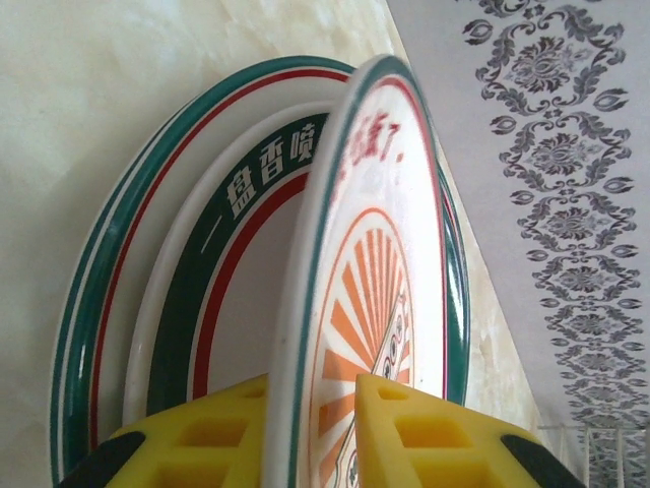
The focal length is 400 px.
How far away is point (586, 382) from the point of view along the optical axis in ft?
1.331

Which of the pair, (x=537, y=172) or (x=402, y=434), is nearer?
(x=402, y=434)

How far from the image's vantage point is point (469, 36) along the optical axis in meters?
0.223

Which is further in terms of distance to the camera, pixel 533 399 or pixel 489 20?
pixel 533 399

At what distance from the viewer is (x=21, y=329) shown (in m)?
0.090

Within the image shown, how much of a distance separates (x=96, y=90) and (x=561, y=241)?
30.9cm

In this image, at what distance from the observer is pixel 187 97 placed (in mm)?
126

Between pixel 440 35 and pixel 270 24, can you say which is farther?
pixel 440 35

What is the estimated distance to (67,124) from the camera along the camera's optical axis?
0.100 meters

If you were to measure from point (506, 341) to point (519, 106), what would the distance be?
0.237 m

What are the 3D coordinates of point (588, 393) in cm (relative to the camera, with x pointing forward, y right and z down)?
(41.7, 28.5, 15.5)

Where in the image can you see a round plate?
[381,275]

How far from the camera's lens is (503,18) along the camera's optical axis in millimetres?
210

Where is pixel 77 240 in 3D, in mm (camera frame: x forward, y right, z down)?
(100, -61, -2)

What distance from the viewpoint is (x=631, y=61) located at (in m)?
0.201

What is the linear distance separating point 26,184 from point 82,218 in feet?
0.046

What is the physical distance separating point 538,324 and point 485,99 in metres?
0.232

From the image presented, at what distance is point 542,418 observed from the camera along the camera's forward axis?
48.9 cm
